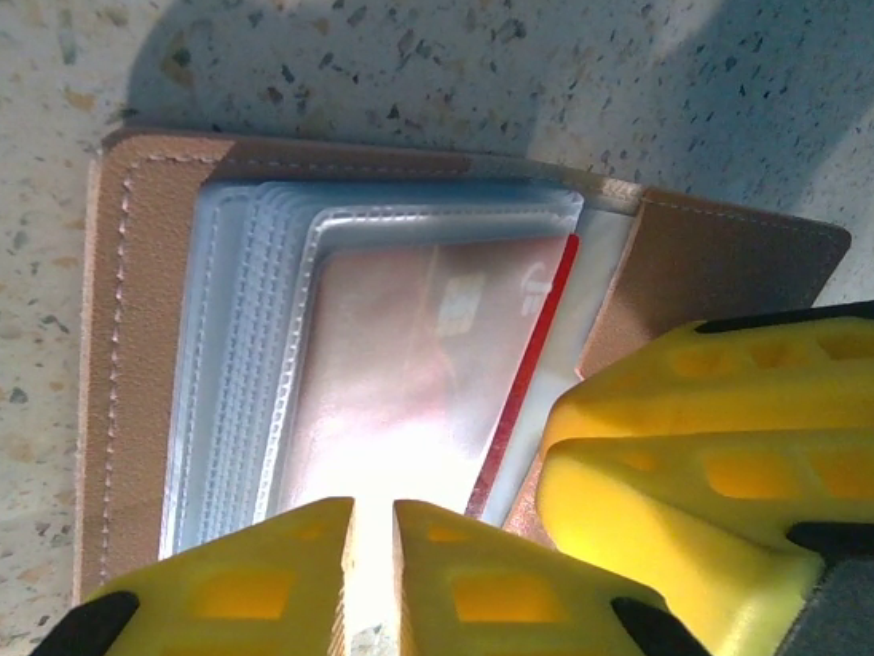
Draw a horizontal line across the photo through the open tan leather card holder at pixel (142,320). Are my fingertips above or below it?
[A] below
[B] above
[A]
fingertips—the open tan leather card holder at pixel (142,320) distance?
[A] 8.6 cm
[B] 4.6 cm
[B]
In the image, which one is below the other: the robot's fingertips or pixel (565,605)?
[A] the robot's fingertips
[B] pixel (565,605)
[B]
